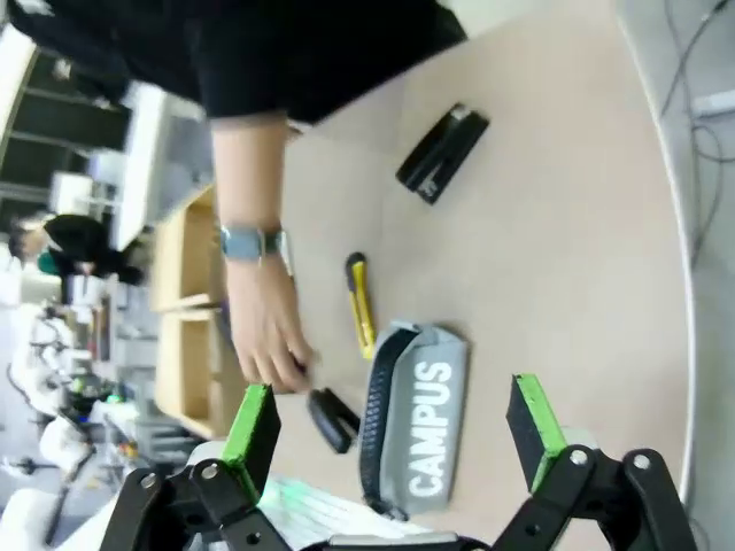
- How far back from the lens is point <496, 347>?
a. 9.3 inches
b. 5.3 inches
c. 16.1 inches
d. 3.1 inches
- c
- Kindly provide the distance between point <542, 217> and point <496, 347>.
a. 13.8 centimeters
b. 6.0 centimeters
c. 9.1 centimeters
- a
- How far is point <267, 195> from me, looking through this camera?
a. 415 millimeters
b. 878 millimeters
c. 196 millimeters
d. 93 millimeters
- a
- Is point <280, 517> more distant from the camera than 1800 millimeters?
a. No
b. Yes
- a
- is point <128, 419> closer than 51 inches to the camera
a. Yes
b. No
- b
